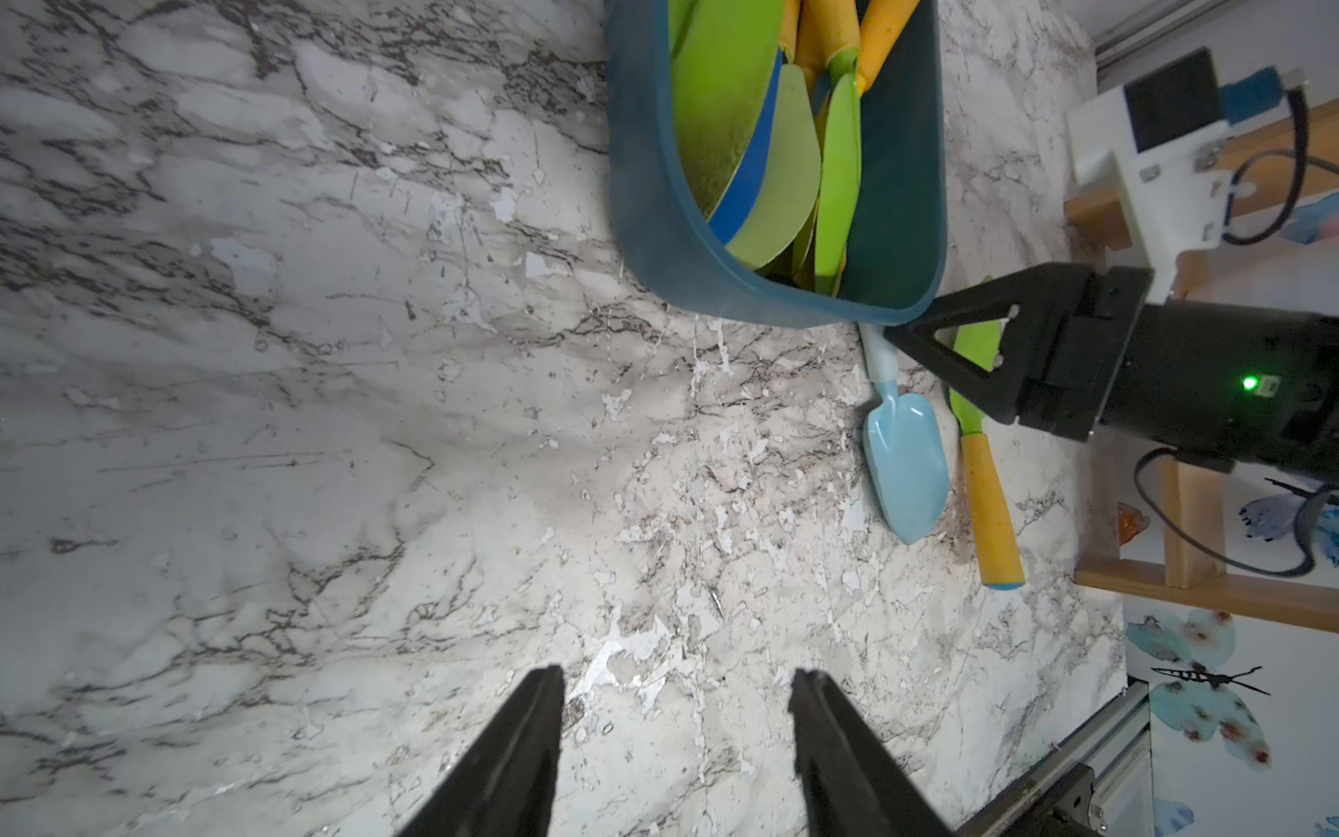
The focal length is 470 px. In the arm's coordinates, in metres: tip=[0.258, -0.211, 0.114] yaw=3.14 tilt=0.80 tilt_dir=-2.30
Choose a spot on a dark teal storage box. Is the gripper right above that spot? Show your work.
Dark teal storage box: at (681, 263)
Going straight down, the gripper lands at: (524, 592)
Error right in the image ≈ 0.039 m
Error up in the image ≈ 0.113 m
Image right, in the arm's axes = (cos(yaw), sin(yaw)) = (cos(3.14), sin(3.14)) = (-1.000, 0.002)
Image up, in the arm's axes = (-sin(yaw), cos(yaw)) = (-0.002, -1.000)
Move = error right * image right + error up * image up = 0.039 * (-1.000, 0.002) + 0.113 * (-0.002, -1.000) = (-0.039, -0.113) m
Goal = tip + move = (0.258, -0.211) + (-0.039, -0.113) = (0.219, -0.324) m
Distance to move = sqrt((-0.039)^2 + (-0.113)^2) = 0.120 m
Lined up (within 0.02 m)? 0.120 >= 0.02, so no
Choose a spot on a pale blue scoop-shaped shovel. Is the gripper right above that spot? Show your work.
Pale blue scoop-shaped shovel: at (904, 446)
Going straight down, the gripper lands at: (524, 592)
Error right in the image ≈ 0.233 m
Error up in the image ≈ 0.058 m
Image right, in the arm's axes = (cos(yaw), sin(yaw)) = (cos(3.14), sin(3.14)) = (-1.000, 0.002)
Image up, in the arm's axes = (-sin(yaw), cos(yaw)) = (-0.002, -1.000)
Move = error right * image right + error up * image up = 0.233 * (-1.000, 0.002) + 0.058 * (-0.002, -1.000) = (-0.233, -0.058) m
Goal = tip + move = (0.258, -0.211) + (-0.233, -0.058) = (0.025, -0.269) m
Distance to move = sqrt((-0.233)^2 + (-0.058)^2) = 0.240 m
Lined up (within 0.02 m)? 0.240 >= 0.02, so no
